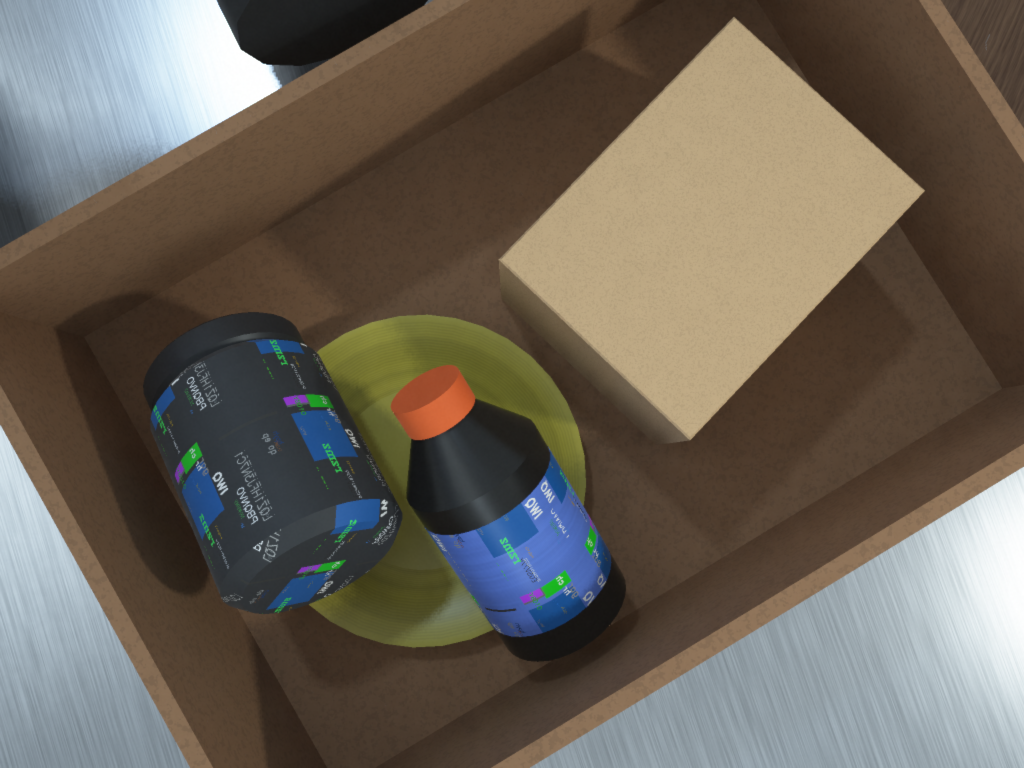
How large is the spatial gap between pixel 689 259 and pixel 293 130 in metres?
0.164

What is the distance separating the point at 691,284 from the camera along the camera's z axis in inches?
15.71

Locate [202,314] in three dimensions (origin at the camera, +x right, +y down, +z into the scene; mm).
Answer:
(-149, -33, 495)

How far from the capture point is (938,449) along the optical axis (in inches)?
17.48

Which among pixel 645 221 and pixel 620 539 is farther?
pixel 620 539

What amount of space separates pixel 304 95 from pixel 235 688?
0.241 m

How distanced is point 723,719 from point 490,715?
0.382 ft

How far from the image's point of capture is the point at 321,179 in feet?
1.556

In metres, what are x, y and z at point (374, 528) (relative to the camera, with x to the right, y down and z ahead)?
(-0.053, 0.056, 0.398)

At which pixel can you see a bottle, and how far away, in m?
[506,519], 0.387 m

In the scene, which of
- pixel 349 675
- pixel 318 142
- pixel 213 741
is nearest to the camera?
pixel 213 741

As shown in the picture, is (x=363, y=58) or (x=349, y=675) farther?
(x=349, y=675)

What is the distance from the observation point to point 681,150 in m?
0.403

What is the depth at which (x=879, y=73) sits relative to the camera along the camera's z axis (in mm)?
440

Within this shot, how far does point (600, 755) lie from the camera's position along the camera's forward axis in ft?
1.583

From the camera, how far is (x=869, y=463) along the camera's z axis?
1.605 ft

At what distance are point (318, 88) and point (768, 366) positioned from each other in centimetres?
24.6

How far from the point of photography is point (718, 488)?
488 millimetres
